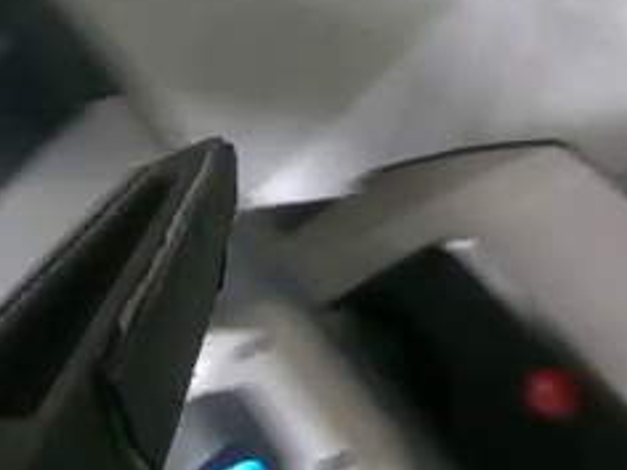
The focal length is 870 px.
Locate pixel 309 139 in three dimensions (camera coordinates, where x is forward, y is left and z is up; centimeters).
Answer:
(100.5, 0.0, 10.9)

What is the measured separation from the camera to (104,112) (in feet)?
1.491

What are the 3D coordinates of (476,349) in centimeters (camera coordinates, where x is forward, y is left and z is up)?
(62.0, -11.9, -8.3)

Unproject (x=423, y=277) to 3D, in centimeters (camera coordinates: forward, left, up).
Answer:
(64.5, -8.4, -3.2)

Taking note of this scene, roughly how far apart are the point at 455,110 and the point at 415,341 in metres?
0.381

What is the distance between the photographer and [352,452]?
400 mm

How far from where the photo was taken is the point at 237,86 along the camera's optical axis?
923mm

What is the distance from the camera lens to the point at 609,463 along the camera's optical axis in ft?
1.866

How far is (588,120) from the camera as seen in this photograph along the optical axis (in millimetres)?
839

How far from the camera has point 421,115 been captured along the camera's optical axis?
0.969 m

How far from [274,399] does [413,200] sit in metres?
0.287

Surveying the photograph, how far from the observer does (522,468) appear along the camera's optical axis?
0.590 metres

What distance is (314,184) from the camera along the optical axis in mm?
1012

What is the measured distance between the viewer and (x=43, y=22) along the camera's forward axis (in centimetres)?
50.5
